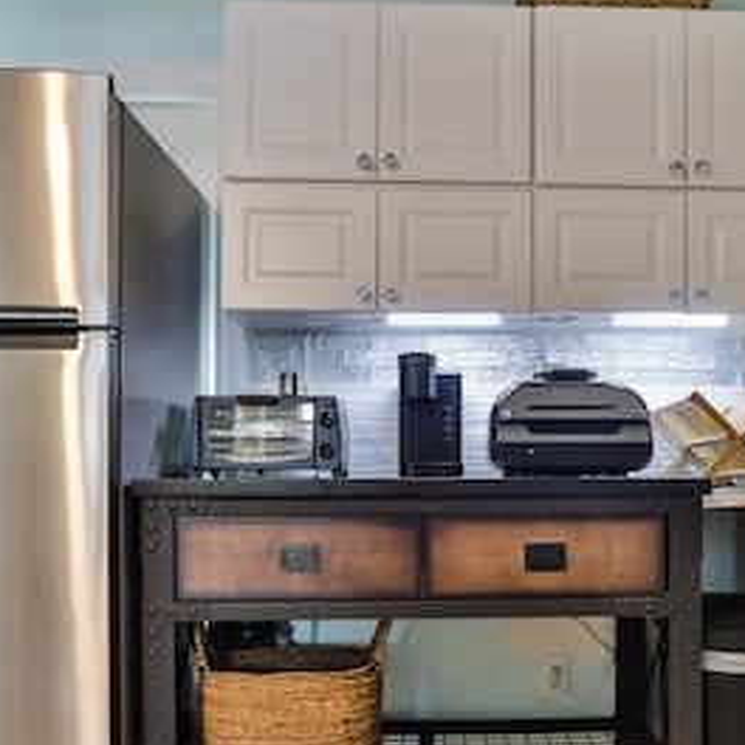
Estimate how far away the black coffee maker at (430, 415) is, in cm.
232.6
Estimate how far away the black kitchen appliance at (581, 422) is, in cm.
212.7
